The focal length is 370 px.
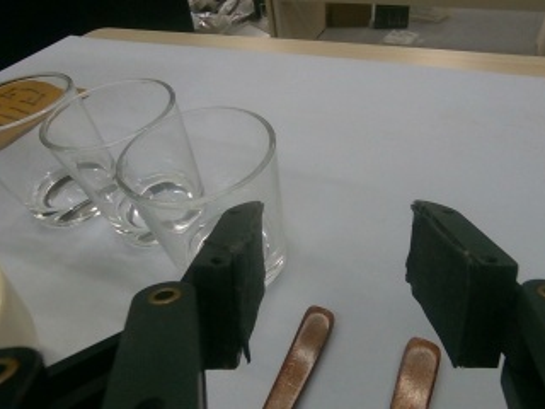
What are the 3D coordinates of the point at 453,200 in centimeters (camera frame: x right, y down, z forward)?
(12.2, -0.3, 23.8)

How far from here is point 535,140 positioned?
0.877 ft

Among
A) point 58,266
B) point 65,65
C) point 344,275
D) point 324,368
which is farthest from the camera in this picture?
point 65,65

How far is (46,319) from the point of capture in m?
0.225

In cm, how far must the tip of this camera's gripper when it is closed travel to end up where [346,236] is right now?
12.5

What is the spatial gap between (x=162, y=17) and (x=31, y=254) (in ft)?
4.448

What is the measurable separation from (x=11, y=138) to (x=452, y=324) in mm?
245

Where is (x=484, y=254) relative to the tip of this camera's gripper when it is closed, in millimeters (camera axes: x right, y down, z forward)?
(23, 3, -42)

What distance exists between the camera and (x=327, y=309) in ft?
0.630

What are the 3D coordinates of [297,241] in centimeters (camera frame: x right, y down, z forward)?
(1.6, 2.3, 23.5)

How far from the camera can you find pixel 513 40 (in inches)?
71.89

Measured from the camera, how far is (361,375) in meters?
0.172

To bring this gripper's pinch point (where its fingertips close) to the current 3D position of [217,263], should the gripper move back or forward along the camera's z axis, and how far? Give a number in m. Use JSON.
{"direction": "back", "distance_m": 0.036}

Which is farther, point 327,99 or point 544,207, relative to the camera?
point 327,99

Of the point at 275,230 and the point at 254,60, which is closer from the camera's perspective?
the point at 275,230

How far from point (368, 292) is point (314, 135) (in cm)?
15.5

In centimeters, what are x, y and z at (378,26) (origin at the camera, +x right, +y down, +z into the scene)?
(63.6, -106.1, 215.1)

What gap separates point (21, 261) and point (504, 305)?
0.288m

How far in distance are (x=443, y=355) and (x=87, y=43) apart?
1.960 ft

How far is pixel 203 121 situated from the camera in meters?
0.202

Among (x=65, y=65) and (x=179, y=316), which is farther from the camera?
(x=65, y=65)

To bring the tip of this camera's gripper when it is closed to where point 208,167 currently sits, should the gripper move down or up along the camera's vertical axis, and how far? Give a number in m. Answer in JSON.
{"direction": "up", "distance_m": 0.028}

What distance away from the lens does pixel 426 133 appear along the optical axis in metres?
0.292

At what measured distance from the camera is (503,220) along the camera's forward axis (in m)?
0.221

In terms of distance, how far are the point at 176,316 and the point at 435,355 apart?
148 millimetres

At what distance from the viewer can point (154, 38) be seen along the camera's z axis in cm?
58.9

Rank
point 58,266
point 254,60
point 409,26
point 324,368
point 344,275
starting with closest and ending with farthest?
point 324,368
point 344,275
point 58,266
point 254,60
point 409,26
